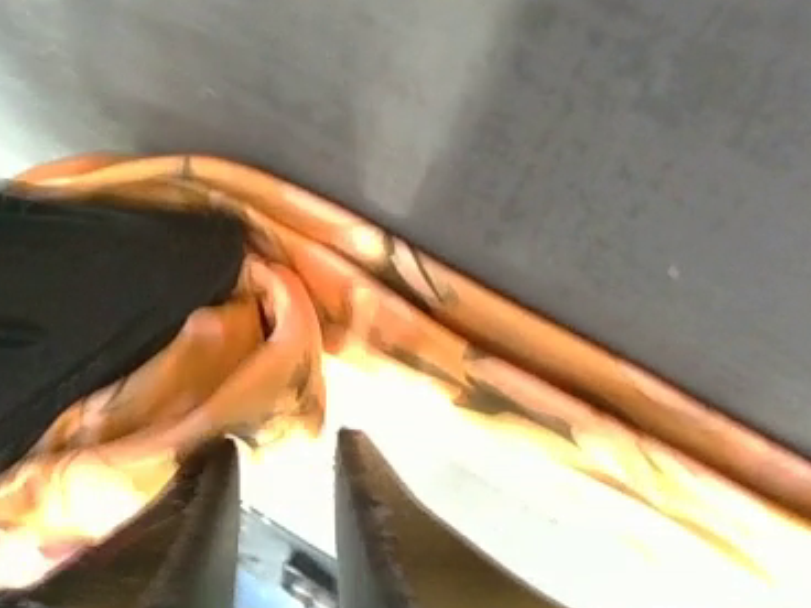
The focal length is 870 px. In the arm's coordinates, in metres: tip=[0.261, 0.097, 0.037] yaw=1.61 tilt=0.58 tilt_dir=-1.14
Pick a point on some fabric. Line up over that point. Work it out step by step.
Fabric: at (349, 329)
Where the gripper would land: (361, 333)
Error right in the image ≈ 0.002 m
Error up in the image ≈ 0.020 m
Image right, in the arm's axes = (cos(yaw), sin(yaw)) = (cos(1.61), sin(1.61)) = (-0.039, 0.999)
Image up, in the arm's axes = (-sin(yaw), cos(yaw)) = (-0.999, -0.039)
Move = error right * image right + error up * image up = 0.002 * (-0.039, 0.999) + 0.020 * (-0.999, -0.039) = (-0.020, 0.001) m
New position = tip + move = (0.261, 0.097) + (-0.020, 0.001) = (0.241, 0.098) m
Distance to move = sqrt((-0.020)^2 + 0.001^2) = 0.02002 m
Lined up to begin with (within 0.02 m)? 0.02002 >= 0.02, so no
